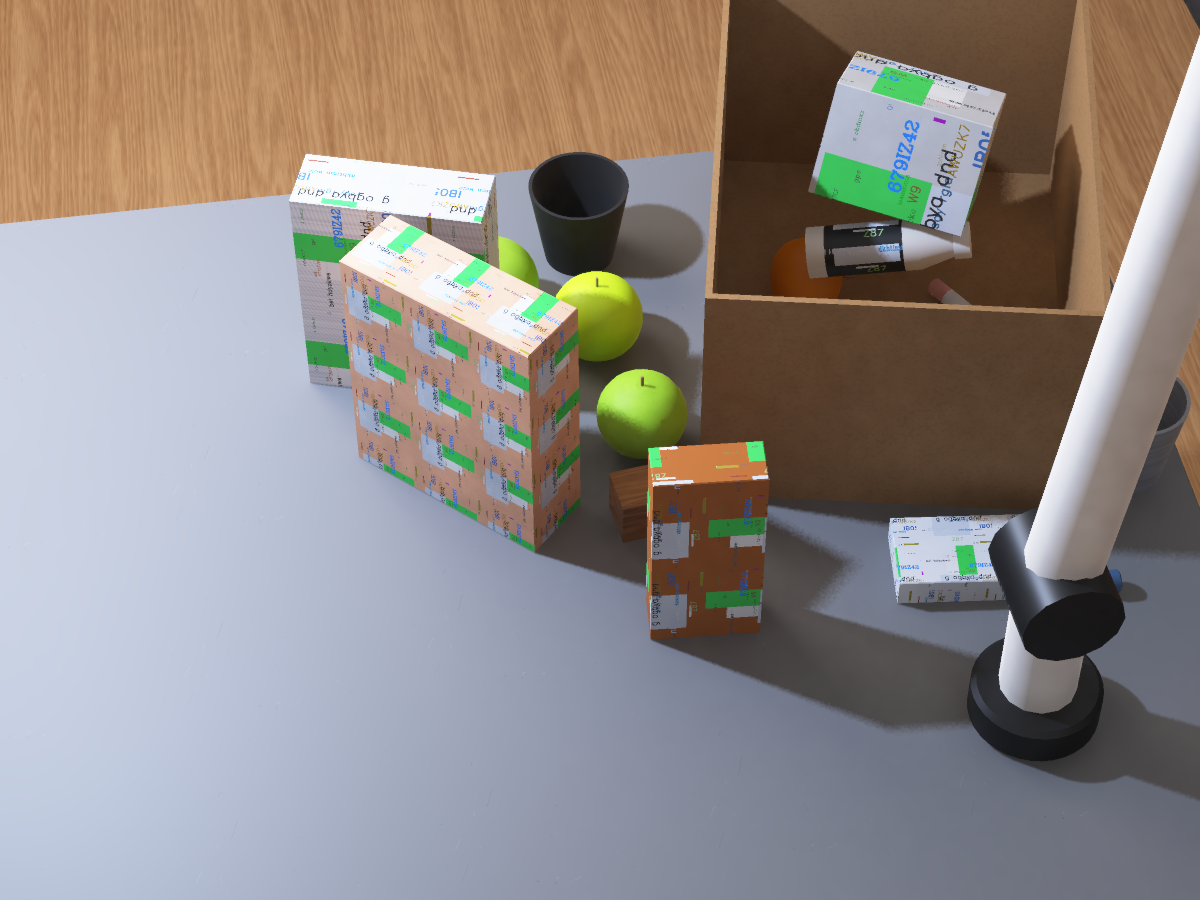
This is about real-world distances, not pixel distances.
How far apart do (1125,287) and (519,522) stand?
0.598 meters

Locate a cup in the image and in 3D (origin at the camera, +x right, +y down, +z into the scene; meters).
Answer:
(578,210), at (-0.019, -0.208, 2.419)

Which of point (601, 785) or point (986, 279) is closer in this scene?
point (601, 785)

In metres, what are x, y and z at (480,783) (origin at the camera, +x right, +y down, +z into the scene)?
(-0.087, 0.244, 2.040)

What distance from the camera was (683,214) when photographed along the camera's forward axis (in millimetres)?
2447

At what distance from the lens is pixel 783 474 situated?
2204 millimetres

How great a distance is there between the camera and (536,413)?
2077mm

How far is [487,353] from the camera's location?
2.052 metres

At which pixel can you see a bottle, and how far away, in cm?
[880, 248], 226.1 cm

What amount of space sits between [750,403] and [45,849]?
0.624 meters

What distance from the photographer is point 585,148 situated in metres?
3.465

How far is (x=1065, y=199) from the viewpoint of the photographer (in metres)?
2.345

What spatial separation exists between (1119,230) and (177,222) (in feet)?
4.456

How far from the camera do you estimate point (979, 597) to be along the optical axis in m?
2.149

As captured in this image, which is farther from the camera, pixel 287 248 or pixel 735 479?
pixel 287 248

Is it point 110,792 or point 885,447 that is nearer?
point 110,792

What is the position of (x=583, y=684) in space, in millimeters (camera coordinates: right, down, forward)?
(-12, 177, 2100)

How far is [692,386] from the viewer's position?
2.307 meters

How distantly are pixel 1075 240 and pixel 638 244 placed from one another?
0.387 meters
